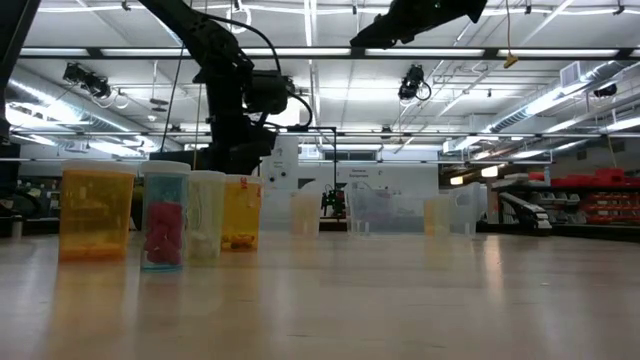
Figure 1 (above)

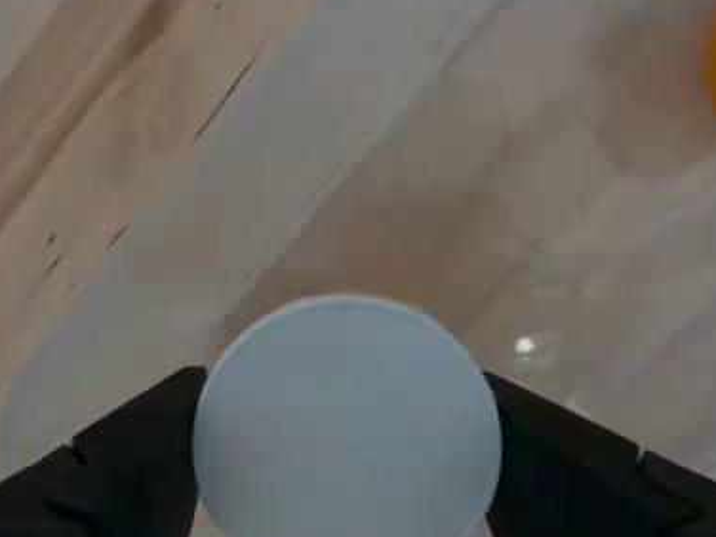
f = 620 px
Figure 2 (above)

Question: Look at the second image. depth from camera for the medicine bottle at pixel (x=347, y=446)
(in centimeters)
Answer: 8.9 centimetres

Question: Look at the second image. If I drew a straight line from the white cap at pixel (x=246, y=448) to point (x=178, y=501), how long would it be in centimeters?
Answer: 1.2 centimetres

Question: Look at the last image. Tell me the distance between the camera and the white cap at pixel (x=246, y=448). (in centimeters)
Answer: 8.8 centimetres

